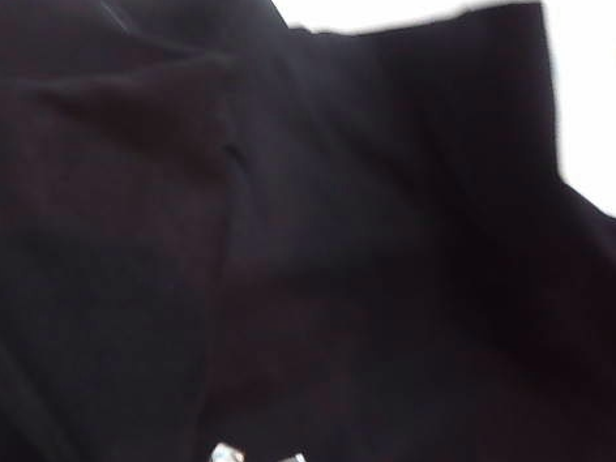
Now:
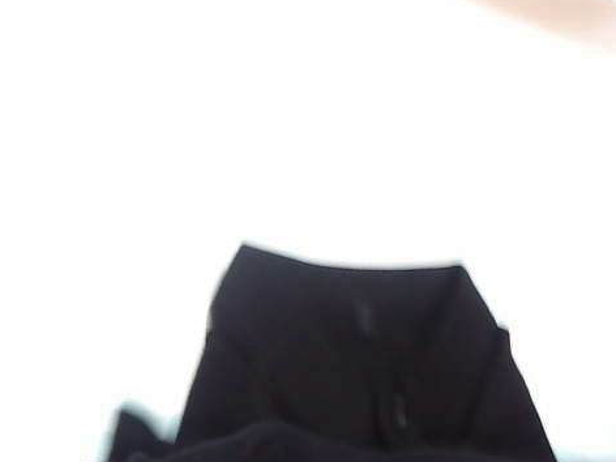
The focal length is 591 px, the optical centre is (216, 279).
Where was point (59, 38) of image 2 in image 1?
out of view
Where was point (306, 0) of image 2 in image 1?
out of view
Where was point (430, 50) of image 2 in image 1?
out of view
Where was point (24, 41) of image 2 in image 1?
out of view
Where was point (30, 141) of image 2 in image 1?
out of view
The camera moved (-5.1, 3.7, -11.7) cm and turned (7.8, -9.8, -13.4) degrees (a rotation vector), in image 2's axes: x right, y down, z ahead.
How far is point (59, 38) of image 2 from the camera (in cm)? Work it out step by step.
In image 1: out of view, so can't triangulate
Depth by eye ≈ 33.4 cm
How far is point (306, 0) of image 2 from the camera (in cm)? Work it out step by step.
In image 1: out of view, so can't triangulate
Depth by eye ≈ 45.2 cm
